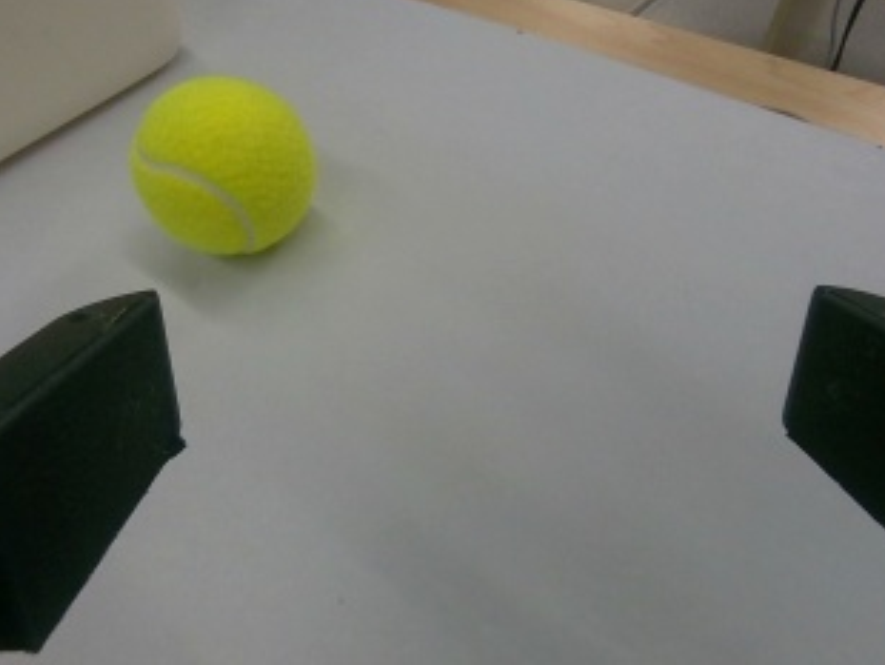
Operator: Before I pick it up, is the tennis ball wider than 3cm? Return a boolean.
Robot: true
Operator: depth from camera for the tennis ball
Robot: about 21.0cm
